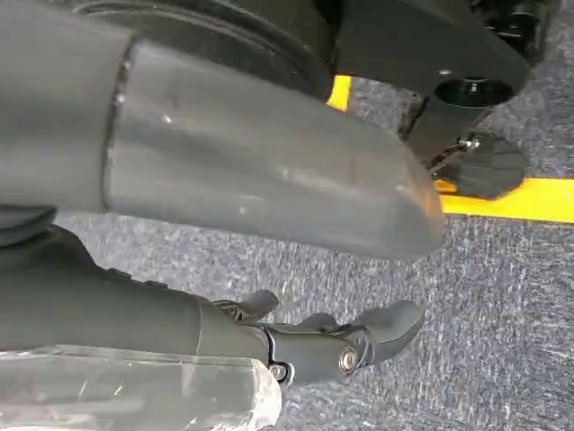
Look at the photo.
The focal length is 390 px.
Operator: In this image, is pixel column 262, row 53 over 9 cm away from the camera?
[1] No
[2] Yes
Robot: [2] Yes
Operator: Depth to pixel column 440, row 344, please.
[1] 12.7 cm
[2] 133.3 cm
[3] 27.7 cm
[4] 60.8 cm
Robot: [4] 60.8 cm
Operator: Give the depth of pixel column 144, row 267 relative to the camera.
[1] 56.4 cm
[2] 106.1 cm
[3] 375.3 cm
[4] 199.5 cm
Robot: [2] 106.1 cm
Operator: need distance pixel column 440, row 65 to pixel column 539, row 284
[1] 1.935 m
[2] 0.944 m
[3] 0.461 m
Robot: [3] 0.461 m
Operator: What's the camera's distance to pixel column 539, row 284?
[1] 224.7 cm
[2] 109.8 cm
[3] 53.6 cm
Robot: [3] 53.6 cm
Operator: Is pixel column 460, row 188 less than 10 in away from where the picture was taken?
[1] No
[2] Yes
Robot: [1] No
